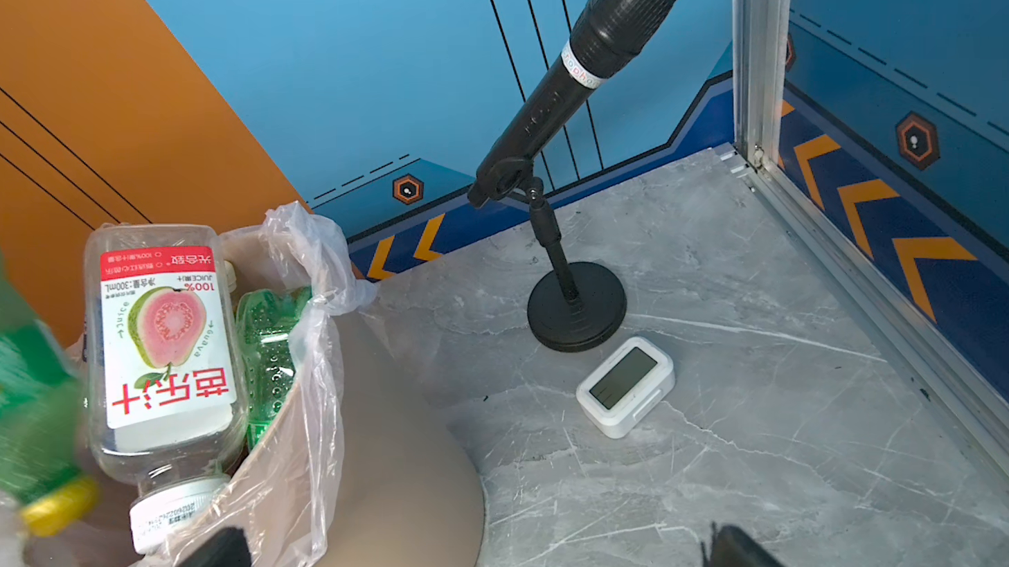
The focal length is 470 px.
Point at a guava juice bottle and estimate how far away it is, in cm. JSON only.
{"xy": [166, 396], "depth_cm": 22.3}
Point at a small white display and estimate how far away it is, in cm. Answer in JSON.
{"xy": [633, 379], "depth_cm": 43.9}
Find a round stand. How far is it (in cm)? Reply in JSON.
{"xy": [568, 327], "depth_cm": 51.9}
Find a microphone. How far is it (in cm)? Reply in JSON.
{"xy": [628, 7], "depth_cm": 27.8}
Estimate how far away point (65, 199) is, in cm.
60.7
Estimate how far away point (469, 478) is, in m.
0.438
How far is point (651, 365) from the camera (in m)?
0.440
